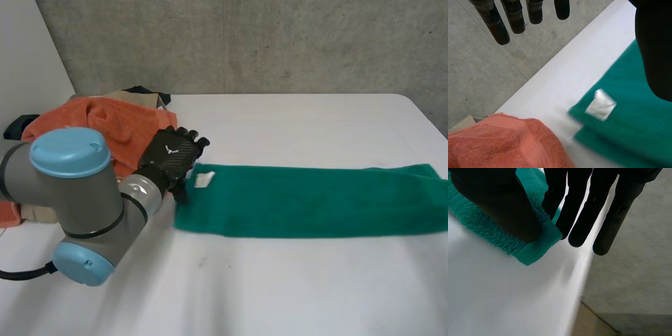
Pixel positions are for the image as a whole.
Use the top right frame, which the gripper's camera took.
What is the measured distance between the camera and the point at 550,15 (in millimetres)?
692

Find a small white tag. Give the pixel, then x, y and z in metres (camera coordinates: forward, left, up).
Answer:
[600, 104], at (0.267, -0.067, -0.034)

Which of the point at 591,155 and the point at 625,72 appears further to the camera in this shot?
the point at 625,72

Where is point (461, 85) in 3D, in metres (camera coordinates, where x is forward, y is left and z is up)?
(0.559, 0.329, -0.004)

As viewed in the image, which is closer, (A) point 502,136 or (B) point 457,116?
(A) point 502,136

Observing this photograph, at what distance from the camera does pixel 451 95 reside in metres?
0.55

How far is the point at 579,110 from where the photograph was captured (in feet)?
0.95

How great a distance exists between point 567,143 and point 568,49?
0.45 metres

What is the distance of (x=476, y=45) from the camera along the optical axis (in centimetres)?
57.0

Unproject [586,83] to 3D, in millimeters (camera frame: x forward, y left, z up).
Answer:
(345, -57, 1)

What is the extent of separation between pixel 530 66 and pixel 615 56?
395 mm

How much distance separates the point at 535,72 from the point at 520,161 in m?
0.48

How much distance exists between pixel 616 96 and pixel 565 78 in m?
0.20

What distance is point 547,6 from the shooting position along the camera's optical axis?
682 mm

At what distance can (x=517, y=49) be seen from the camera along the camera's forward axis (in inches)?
25.10

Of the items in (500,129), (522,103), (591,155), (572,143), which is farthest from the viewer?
(522,103)

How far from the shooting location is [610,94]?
27.3 cm

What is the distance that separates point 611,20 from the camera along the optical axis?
59.4 centimetres
